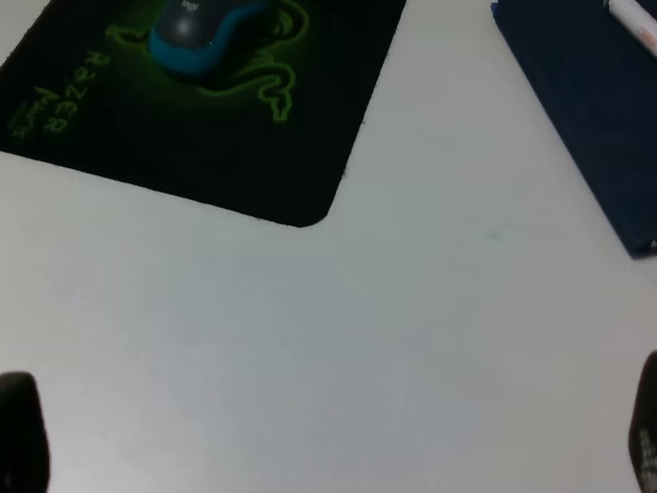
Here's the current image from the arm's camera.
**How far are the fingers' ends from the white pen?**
The fingertips are 16.6 inches from the white pen.

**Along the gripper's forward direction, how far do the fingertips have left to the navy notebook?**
About 13.0 inches along the axis.

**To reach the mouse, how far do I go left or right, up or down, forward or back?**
Roughly 2.9 inches left, 0.9 inches up and 14.3 inches forward.

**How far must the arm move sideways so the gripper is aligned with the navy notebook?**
7.1 inches right, approximately.

